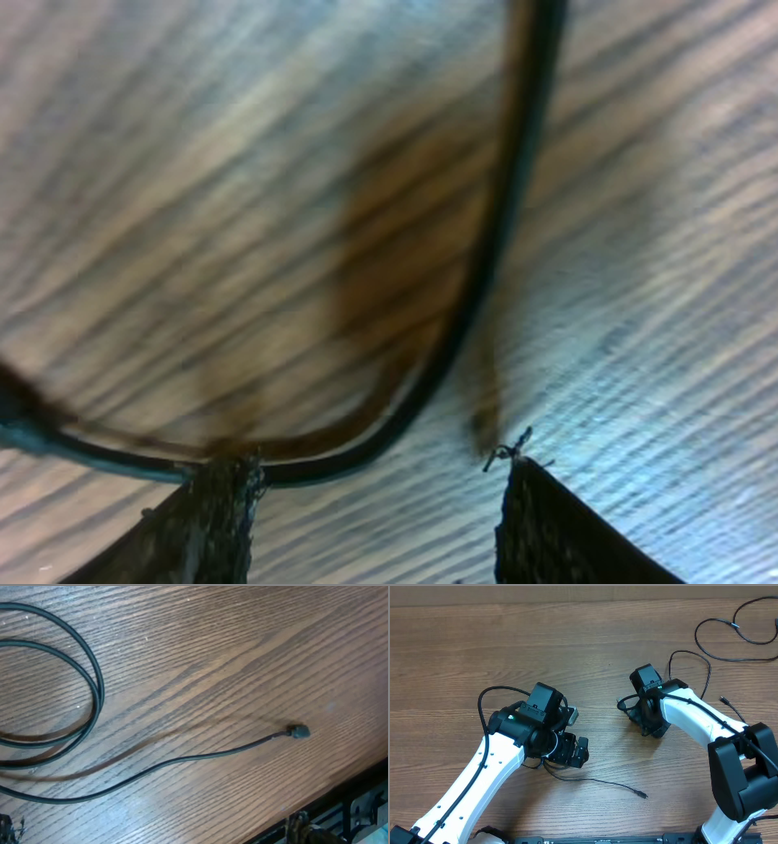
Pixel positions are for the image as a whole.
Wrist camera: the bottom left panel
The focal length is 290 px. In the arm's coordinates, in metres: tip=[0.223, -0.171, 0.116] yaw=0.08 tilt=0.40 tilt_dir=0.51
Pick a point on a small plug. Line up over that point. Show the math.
Small plug: pixel (299, 732)
Spot straight below the gripper: (92, 730)
Offset right in the picture ≈ 0.199 m
Offset up in the picture ≈ -0.021 m
Picture right, in the arm's axes = (cos(yaw), sin(yaw)) = (cos(0.08), sin(0.08)) = (0.997, 0.080)
Picture up, in the arm's axes = (-sin(yaw), cos(yaw)) = (-0.080, 0.997)
Move = offset right * picture right + offset up * picture up = 0.199 * (0.997, 0.080) + (-0.021) * (-0.080, 0.997) = (0.200, -0.005) m
New position = tip + move = (0.223, -0.171) + (0.200, -0.005) = (0.423, -0.176) m
Distance to move = sqrt(0.200^2 + (-0.005)^2) = 0.200 m
Lined up already (within 0.02 m)? 0.200 >= 0.02, so no
